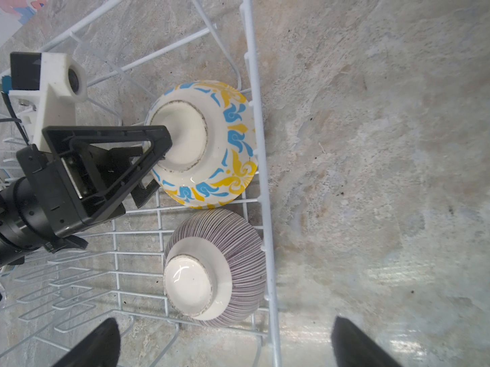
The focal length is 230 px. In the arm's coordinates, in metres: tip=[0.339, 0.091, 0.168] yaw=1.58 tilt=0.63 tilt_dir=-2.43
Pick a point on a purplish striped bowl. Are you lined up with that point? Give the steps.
Purplish striped bowl: pixel (235, 251)
Going straight down, the gripper lands at: (287, 253)
Error right in the image ≈ -0.033 m
Error up in the image ≈ 0.011 m
Image right, in the arm's axes = (cos(yaw), sin(yaw)) = (cos(1.58), sin(1.58)) = (-0.009, 1.000)
Image up, in the arm's axes = (-sin(yaw), cos(yaw)) = (-1.000, -0.009)
Move = error right × image right + error up × image up = -0.033 × (-0.009, 1.000) + 0.011 × (-1.000, -0.009) = (-0.011, -0.033) m
Goal = tip + move = (0.339, 0.091) + (-0.011, -0.033) = (0.328, 0.058) m
Length of the move = √((-0.011)² + (-0.033)²) = 0.035 m
Lined up (within 0.02 m)? 0.035 ≥ 0.02, so no
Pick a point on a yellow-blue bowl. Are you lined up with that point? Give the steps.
Yellow-blue bowl: pixel (227, 140)
Going straight down, the gripper lands at: (287, 253)
Error right in the image ≈ -0.034 m
Error up in the image ≈ 0.096 m
Image right, in the arm's axes = (cos(yaw), sin(yaw)) = (cos(1.58), sin(1.58)) = (-0.009, 1.000)
Image up, in the arm's axes = (-sin(yaw), cos(yaw)) = (-1.000, -0.009)
Move = error right × image right + error up × image up = -0.034 × (-0.009, 1.000) + 0.096 × (-1.000, -0.009) = (-0.096, -0.035) m
Goal = tip + move = (0.339, 0.091) + (-0.096, -0.035) = (0.243, 0.056) m
Length of the move = √((-0.096)² + (-0.035)²) = 0.102 m
Lined up (within 0.02 m)? 0.102 ≥ 0.02, so no
